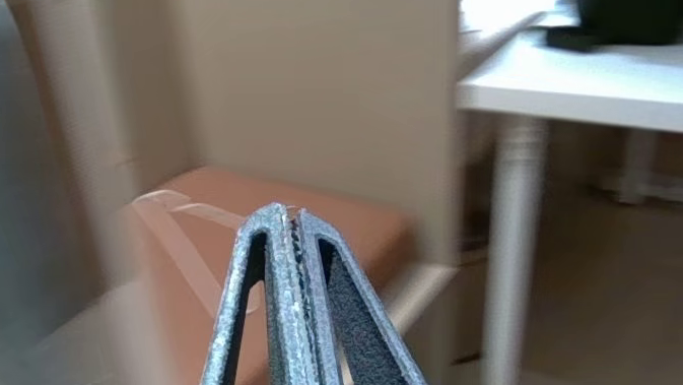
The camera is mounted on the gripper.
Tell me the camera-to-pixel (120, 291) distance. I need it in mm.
318 mm from the camera.

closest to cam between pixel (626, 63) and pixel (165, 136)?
That's pixel (626, 63).

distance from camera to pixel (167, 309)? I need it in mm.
828 mm, roughly.

